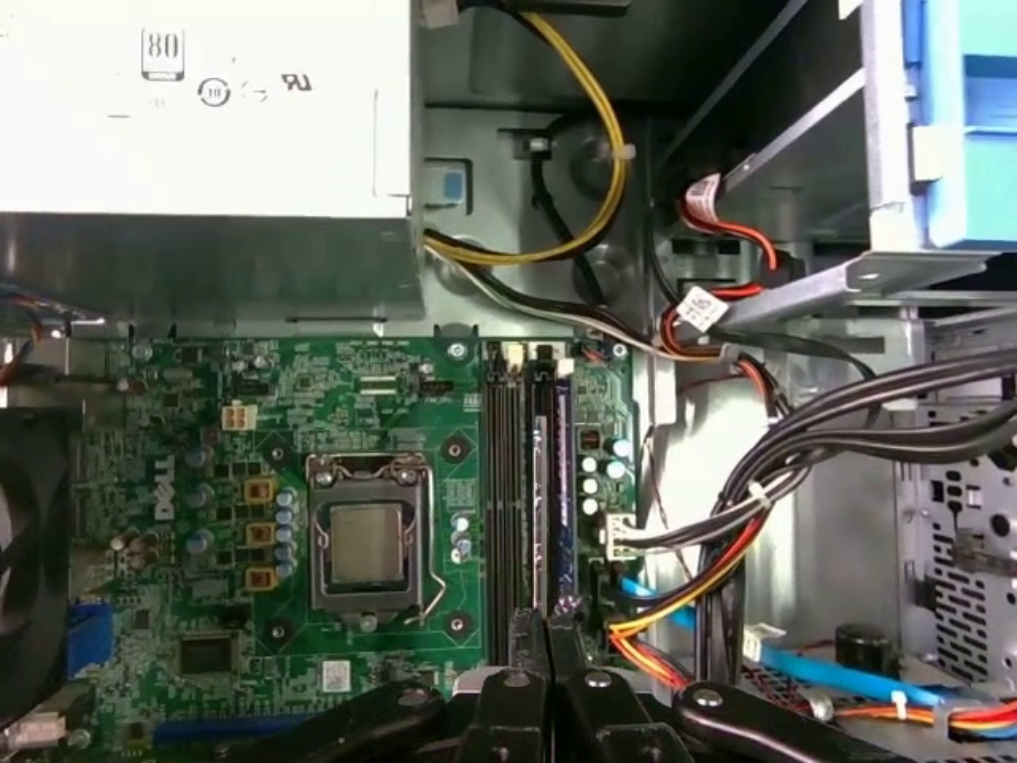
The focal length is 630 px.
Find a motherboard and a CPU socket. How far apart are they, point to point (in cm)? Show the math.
Motherboard: at (320, 520), depth ≈ 26.3 cm
CPU socket: at (369, 507), depth ≈ 26.6 cm
Offset across the image ≈ 2.1 cm
Depth offset = 26.6 − 26.3 = 0.3 cm
Distance = √(offset across the image² + depth offset²) = √(2.1² + 0.3²) = 2.1 cm
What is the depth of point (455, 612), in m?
0.273
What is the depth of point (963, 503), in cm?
28.9
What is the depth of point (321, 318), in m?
0.274
